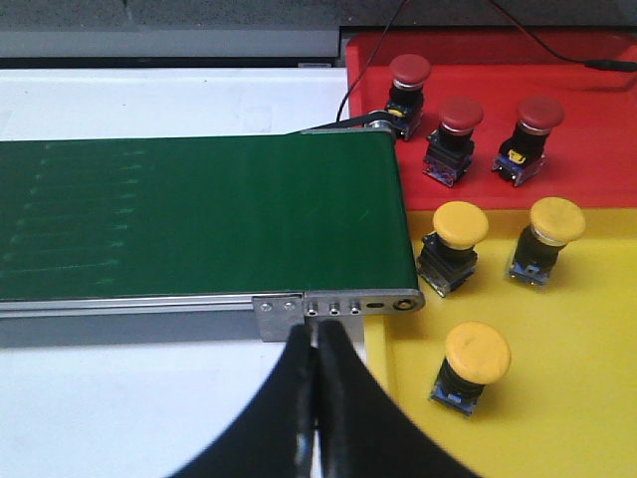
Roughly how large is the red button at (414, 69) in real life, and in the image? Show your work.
Physical size ≈ 3.6 cm
Opposite edges: (390, 69), (430, 69)
Size in the image = 430 - 390 = 40 px
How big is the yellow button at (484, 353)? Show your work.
Physical size ≈ 3.6 cm
Opposite edges: (446, 353), (510, 353)
Size in the image = 510 - 446 = 64 px
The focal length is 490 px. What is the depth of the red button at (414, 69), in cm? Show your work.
Depth = focal length * physical size / size in the image = 490 * 3.6 / 40 = 44.1 cm
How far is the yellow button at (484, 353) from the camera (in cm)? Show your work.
Depth = focal length * physical size / size in the image = 490 * 3.6 / 64 = 27.6 cm
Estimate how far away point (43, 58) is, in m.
0.578
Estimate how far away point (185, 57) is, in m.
0.580
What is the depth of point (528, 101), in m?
0.415
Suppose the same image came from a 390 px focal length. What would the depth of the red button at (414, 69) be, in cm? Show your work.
Depth = focal length * physical size / size in the image = 390 * 3.6 / 40 = 35.1 cm
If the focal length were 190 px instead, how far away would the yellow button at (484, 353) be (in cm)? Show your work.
Depth = focal length * physical size / size in the image = 190 * 3.6 / 64 = 10.7 cm
